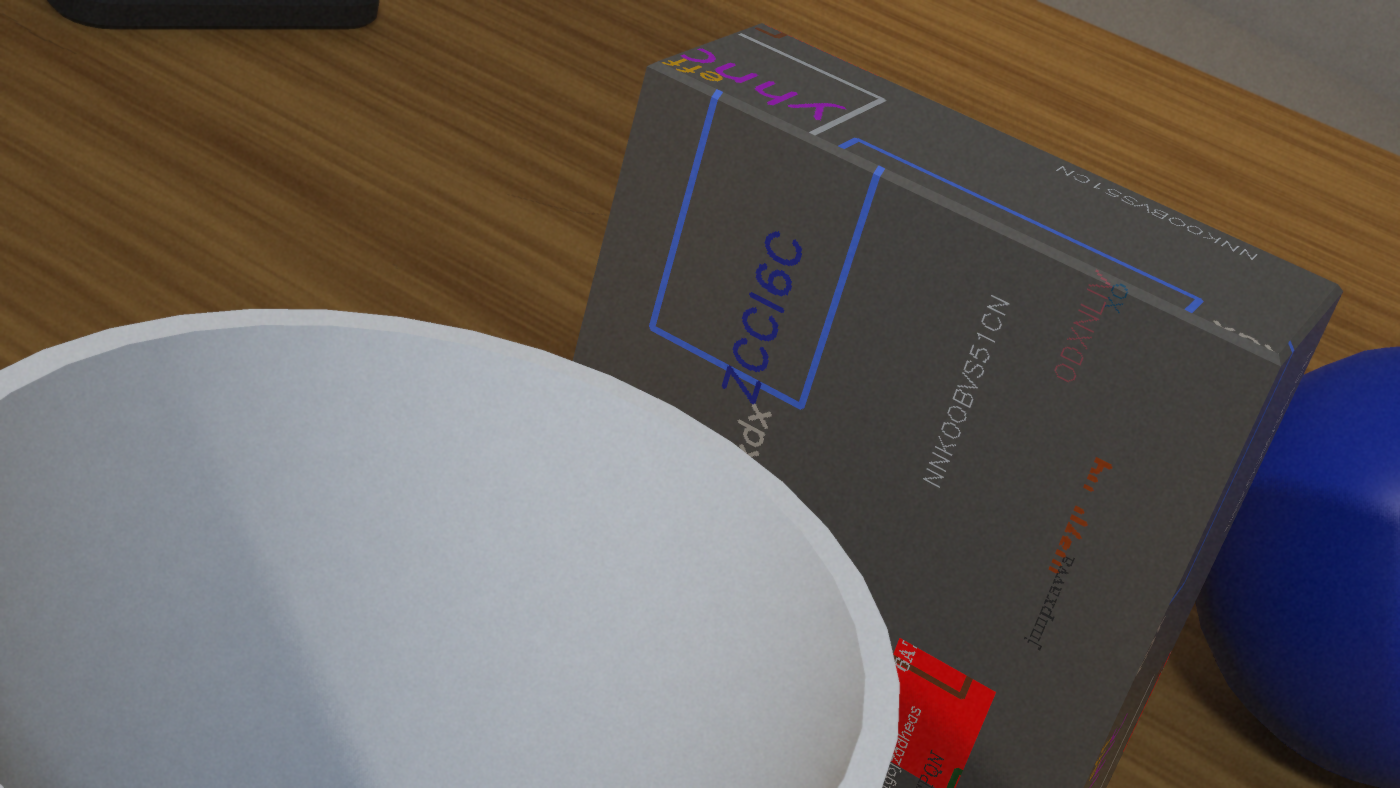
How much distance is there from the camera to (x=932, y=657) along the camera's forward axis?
0.760 feet

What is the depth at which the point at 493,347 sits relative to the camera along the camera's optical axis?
19.3 cm

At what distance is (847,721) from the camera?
0.532 feet

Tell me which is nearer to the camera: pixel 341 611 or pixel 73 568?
pixel 73 568

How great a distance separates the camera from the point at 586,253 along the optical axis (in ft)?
1.257

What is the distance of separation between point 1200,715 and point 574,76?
0.228 meters

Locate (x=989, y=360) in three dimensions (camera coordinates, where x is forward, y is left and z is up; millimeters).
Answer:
(215, -32, 4)

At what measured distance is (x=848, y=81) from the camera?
235 mm

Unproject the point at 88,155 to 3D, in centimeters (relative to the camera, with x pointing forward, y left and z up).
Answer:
(36.6, 11.6, 4.5)

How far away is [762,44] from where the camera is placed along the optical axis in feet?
0.781

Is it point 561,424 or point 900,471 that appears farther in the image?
point 900,471

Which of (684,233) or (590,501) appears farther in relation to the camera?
(684,233)

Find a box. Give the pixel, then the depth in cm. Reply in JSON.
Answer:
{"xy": [954, 382], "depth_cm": 21.8}

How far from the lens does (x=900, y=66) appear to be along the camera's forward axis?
523 millimetres

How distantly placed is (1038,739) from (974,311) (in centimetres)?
5.3

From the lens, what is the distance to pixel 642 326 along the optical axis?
237 mm

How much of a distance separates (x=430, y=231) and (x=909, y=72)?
0.623ft

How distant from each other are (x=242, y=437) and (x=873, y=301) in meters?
0.072
